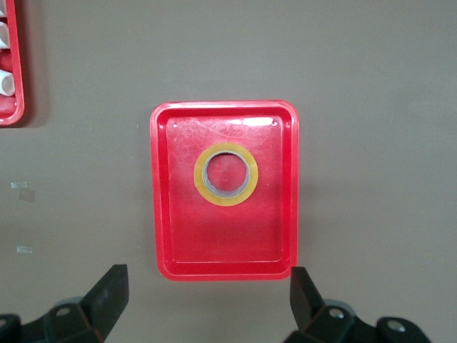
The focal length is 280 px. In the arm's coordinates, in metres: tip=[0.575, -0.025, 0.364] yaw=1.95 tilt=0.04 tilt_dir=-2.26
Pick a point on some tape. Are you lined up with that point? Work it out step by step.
Tape: at (223, 198)
Where the gripper would land: (226, 188)
Error right in the image ≈ -0.005 m
Error up in the image ≈ -0.011 m
Image right, in the arm's axes = (cos(yaw), sin(yaw)) = (cos(1.95), sin(1.95)) = (-0.370, 0.929)
Image up, in the arm's axes = (-sin(yaw), cos(yaw)) = (-0.929, -0.370)
Move = error right * image right + error up * image up = -0.005 * (-0.370, 0.929) + (-0.011) * (-0.929, -0.370) = (0.012, -0.001) m
New position = tip + move = (0.575, -0.025) + (0.012, -0.001) = (0.587, -0.026) m
Length of the move = sqrt(0.012^2 + (-0.001)^2) = 0.012 m
Lined up (within 0.02 m)? 0.012 < 0.02, so yes
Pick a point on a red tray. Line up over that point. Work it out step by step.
Red tray: at (226, 155)
Where the gripper would land: (226, 188)
Error right in the image ≈ 0.000 m
Error up in the image ≈ 0.061 m
Image right, in the arm's axes = (cos(yaw), sin(yaw)) = (cos(1.95), sin(1.95)) = (-0.370, 0.929)
Image up, in the arm's axes = (-sin(yaw), cos(yaw)) = (-0.929, -0.370)
Move = error right * image right + error up * image up = 0.000 * (-0.370, 0.929) + 0.061 * (-0.929, -0.370) = (-0.057, -0.023) m
New position = tip + move = (0.575, -0.025) + (-0.057, -0.023) = (0.518, -0.048) m
Length of the move = sqrt((-0.057)^2 + (-0.023)^2) = 0.061 m
Lined up to begin with (within 0.02 m)? 0.061 >= 0.02, so no
